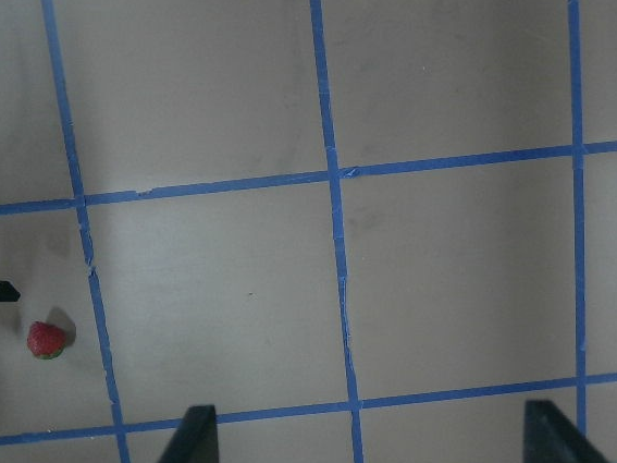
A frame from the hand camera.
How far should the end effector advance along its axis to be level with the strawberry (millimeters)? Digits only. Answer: 308
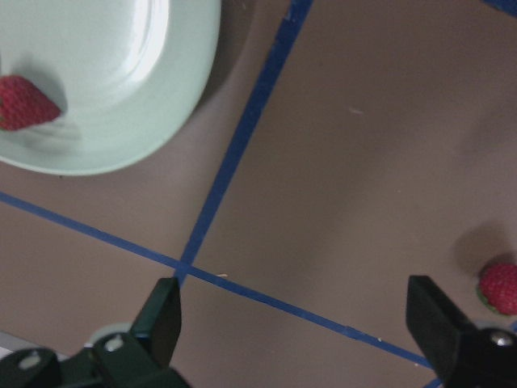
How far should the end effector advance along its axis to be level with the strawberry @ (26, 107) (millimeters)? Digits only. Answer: 53
